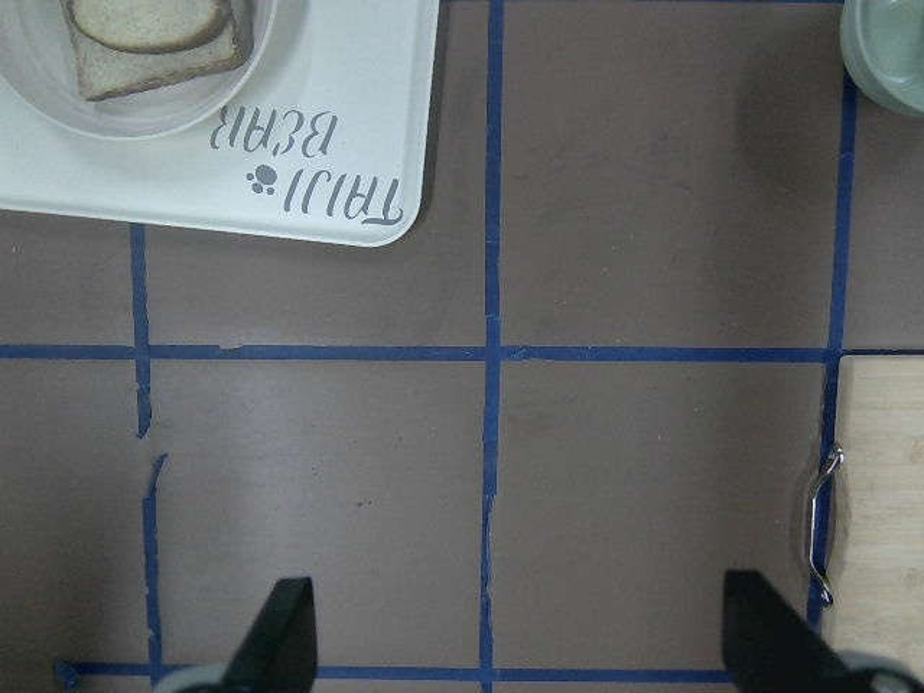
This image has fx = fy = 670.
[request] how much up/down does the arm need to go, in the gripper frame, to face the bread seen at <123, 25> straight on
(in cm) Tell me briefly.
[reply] Looks like 23.6 cm up.
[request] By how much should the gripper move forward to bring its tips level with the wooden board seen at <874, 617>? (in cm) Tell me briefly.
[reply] 29.9 cm ahead.
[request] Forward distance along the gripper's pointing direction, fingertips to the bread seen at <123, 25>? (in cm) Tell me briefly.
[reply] Still 28.1 cm.
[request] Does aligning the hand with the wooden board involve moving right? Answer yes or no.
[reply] Yes.
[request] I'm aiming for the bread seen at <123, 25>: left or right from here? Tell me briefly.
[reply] Left, that's it.
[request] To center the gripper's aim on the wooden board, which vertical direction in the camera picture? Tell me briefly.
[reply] Needs to go down.
